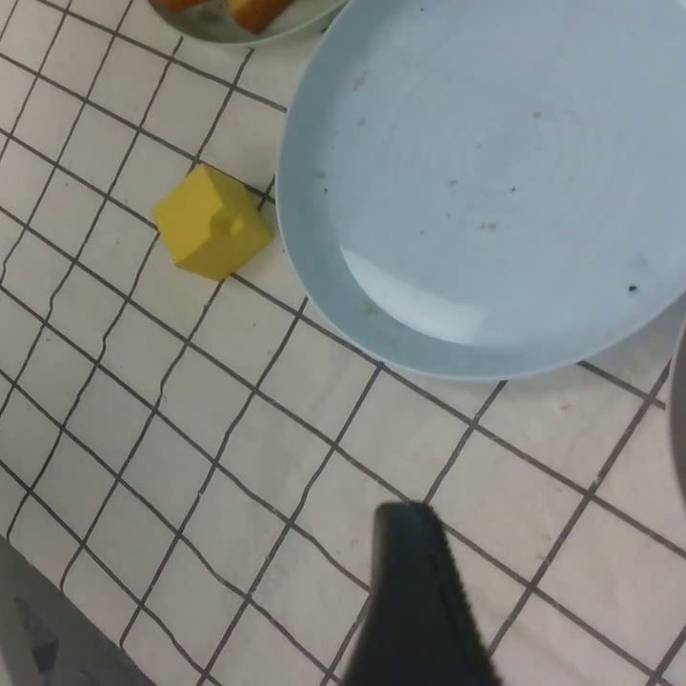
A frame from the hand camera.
Operator: A puck slides from the yellow cube @ (207, 217) horizontally toward the left border of the image. Will it go over the image's central vertical line?
Robot: no
Operator: If the camera had to face the yellow cube @ (207, 217) squarely, which way would it rotate, right or left?
Robot: left
